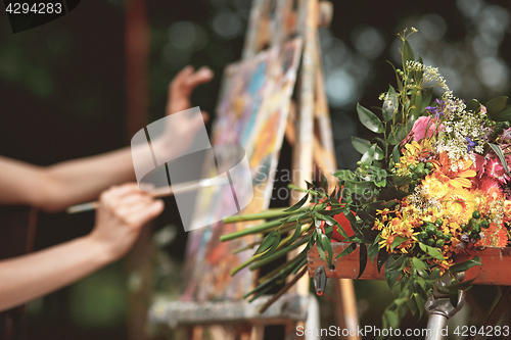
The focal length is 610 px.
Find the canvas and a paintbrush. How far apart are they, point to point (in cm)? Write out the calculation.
Canvas: pixel (262, 148), depth ≈ 106.4 cm
Paintbrush: pixel (161, 191), depth ≈ 110.7 cm
Gap across the image ≈ 19.7 cm
Depth gap = 110.7 - 106.4 = 4.3 cm
Distance = sqrt(gap across the image^2 + depth gap^2) = sqrt(19.7^2 + 4.3^2) = 20.2 cm
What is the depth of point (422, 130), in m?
0.677
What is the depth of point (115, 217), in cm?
102.4
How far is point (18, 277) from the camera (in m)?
0.943
